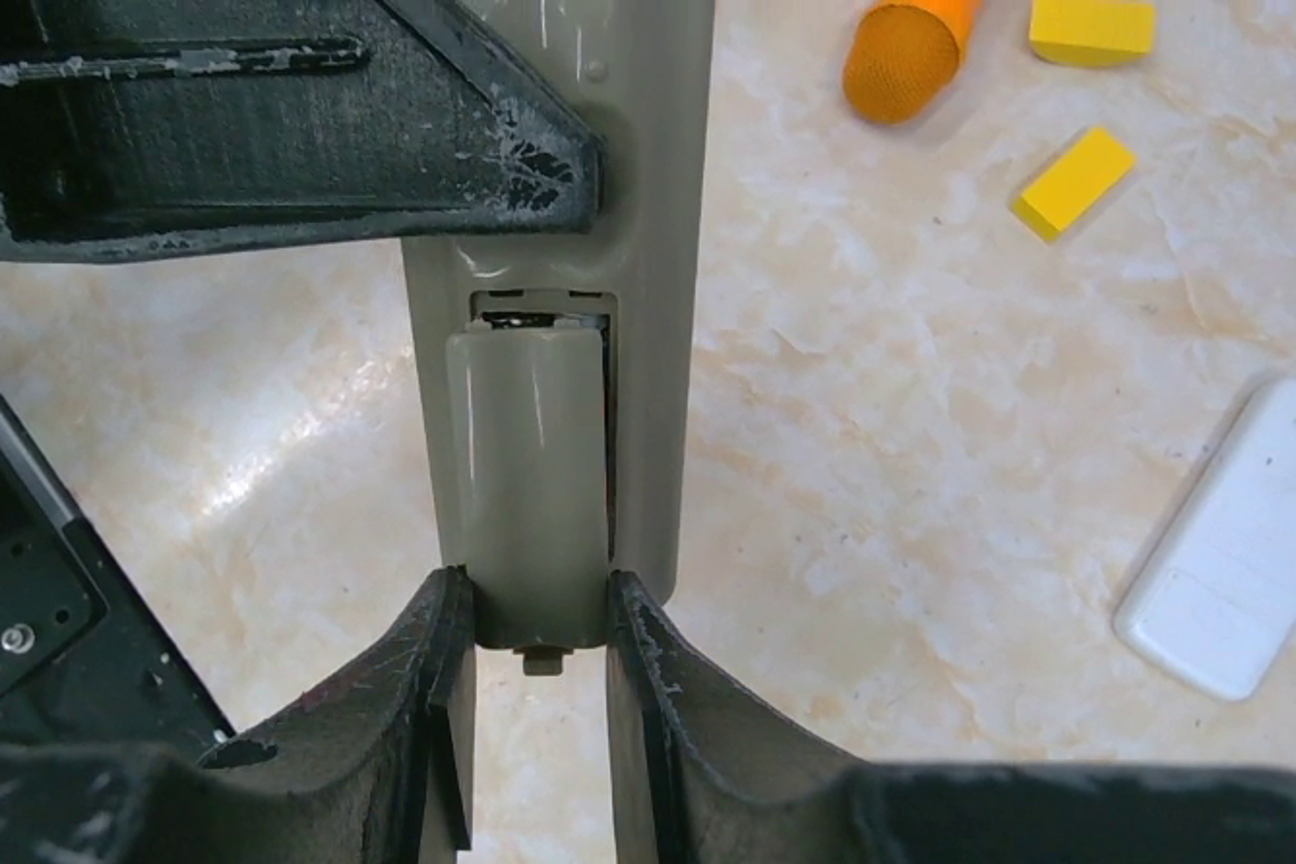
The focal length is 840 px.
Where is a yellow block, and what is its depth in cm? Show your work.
Position in the image: (1050, 204)
Opposite edges: (1029, 225), (1118, 141)
Size in pixels = √((1118 - 1029)² + (225 - 141)²) = 122 px
True size ≈ 5.4 cm
Distance from the camera = focal length · true size / size in pixels = 840 · 5.4 / 122 = 37.2 cm
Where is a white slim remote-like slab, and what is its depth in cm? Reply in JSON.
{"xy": [1273, 508], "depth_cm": 33.9}
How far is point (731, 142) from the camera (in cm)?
40.1
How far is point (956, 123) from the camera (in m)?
0.394
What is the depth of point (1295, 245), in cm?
37.2
